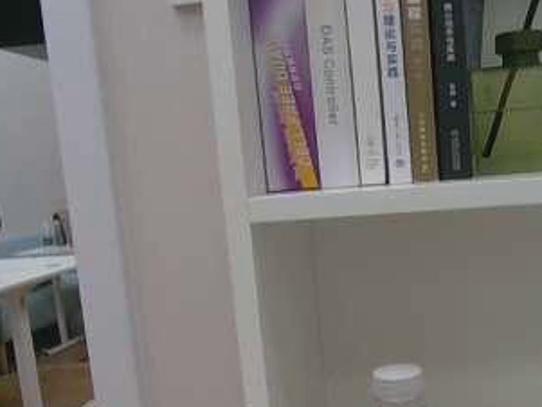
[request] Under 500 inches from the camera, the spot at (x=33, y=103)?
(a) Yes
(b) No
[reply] a
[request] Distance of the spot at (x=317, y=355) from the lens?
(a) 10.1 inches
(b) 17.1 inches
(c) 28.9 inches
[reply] c
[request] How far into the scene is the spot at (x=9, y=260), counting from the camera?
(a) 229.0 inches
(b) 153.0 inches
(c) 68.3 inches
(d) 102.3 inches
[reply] b
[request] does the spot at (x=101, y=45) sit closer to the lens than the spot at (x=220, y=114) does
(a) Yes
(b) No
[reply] b
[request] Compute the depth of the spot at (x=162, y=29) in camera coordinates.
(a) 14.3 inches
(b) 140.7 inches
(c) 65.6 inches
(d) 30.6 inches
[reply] d
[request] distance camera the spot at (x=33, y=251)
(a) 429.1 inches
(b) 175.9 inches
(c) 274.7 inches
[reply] b
